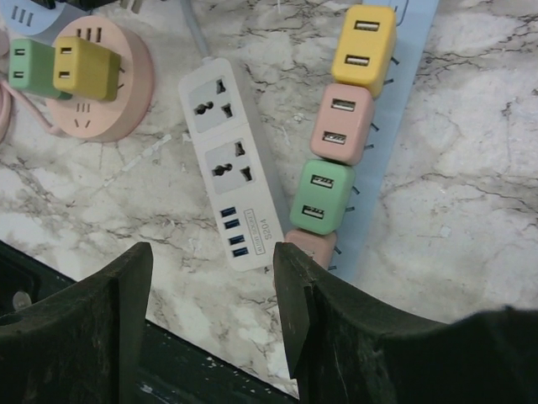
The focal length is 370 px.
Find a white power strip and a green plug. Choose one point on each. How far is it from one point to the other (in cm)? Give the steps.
White power strip: pixel (233, 160), depth ≈ 27.0 cm
Green plug: pixel (321, 196), depth ≈ 20.3 cm
Offset across the image ≈ 5.6 cm
Depth offset = 27.0 − 20.3 = 6.7 cm
Straight-line distance = √(offset across the image² + depth offset²) = √(5.6² + 6.7²) = 8.7 cm
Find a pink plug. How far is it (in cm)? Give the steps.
Location: (340, 123)
Opposite edges: (333, 159), (353, 86)
Apparent size = √((353 − 333)² + (159 − 86)²) = 76 px
Real size ≈ 4.0 cm
Distance from the camera = focal length × real size ÷ apparent size = 370 × 4.0 ÷ 76 = 19.5 cm
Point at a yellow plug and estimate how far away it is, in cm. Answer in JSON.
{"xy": [86, 67], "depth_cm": 27.8}
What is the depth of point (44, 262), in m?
0.40
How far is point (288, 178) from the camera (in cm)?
28.3
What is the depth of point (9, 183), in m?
0.42
